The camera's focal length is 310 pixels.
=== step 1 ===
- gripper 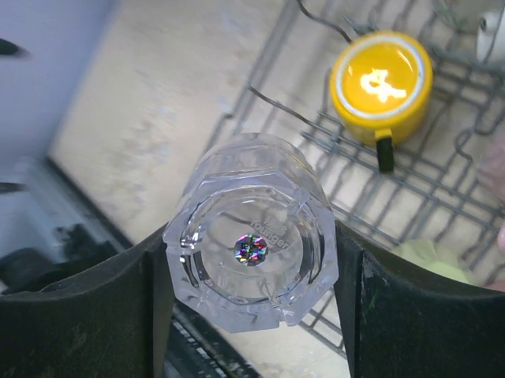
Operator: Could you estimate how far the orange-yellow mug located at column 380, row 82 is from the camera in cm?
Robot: Approx. 25.5 cm.
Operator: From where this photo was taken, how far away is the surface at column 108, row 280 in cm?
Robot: Approx. 7.8 cm.
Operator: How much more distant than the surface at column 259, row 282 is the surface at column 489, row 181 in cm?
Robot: Approx. 17.9 cm.
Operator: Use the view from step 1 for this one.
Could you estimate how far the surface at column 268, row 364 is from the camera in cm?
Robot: Approx. 39.5 cm.
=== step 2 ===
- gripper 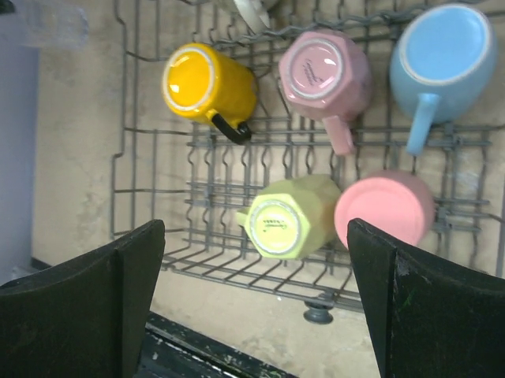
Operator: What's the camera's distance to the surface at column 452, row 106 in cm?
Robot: Approx. 25.1 cm.
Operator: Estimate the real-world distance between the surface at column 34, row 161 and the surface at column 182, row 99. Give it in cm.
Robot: Approx. 49.7 cm.
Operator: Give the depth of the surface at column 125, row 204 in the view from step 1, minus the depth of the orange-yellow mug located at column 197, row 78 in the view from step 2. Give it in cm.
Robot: 16.4 cm.
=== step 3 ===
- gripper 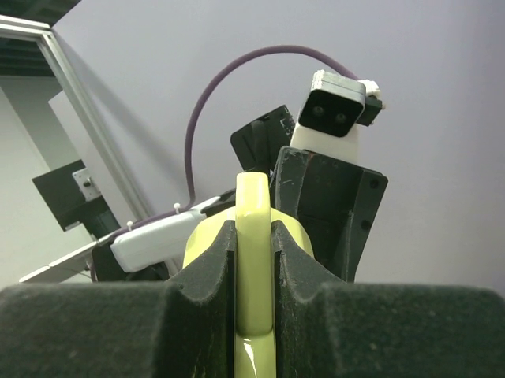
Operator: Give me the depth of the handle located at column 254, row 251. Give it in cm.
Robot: Approx. 12.5 cm.
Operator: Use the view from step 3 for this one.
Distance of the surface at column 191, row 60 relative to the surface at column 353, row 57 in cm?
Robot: Approx. 32.5 cm.
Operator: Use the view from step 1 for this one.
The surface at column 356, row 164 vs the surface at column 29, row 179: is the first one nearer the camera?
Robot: Yep.
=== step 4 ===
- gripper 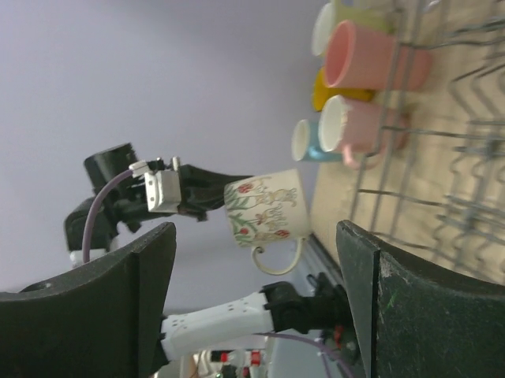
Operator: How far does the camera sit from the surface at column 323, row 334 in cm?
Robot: Approx. 65.2 cm.
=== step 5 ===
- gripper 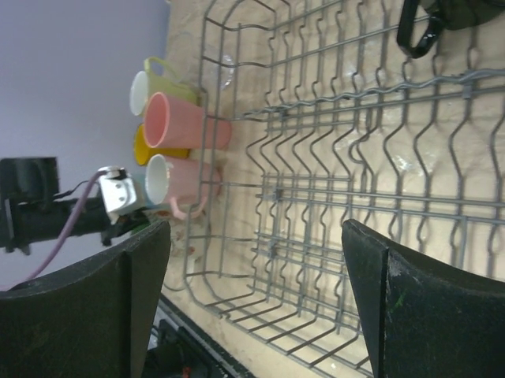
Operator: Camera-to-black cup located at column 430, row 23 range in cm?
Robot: Approx. 28.2 cm.
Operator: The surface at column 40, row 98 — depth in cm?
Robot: Approx. 64.1 cm.
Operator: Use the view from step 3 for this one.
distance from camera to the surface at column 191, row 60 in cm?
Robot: Approx. 64.2 cm.
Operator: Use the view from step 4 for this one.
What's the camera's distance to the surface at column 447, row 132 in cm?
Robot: Approx. 38.9 cm.
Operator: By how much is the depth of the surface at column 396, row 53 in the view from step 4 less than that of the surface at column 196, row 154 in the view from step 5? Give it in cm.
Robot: 22.1 cm.
